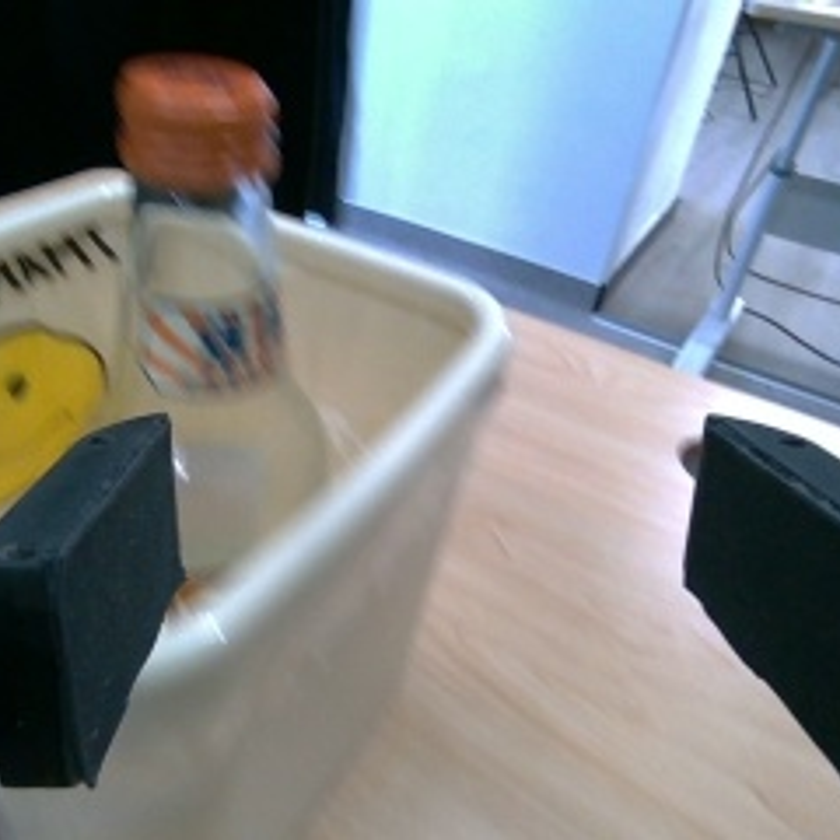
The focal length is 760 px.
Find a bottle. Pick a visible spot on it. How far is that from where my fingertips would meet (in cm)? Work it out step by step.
Where the fingertips would meet: pixel (425, 478), depth ≈ 11.2 cm
Bottle: pixel (201, 155), depth ≈ 13.9 cm
Ahead = object depth − fingertip depth = 13.9 − 11.2 = 2.7 cm
Right of the fingertips ≈ -3.9 cm
Down from the fingertips ≈ -5.7 cm
Total distance = √(ahead² + right² + down²) = √(2.7² + (-3.9)² + (-5.7)²) = 7.4 cm
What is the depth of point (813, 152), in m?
3.07
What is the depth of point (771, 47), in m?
4.02
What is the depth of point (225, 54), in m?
1.46
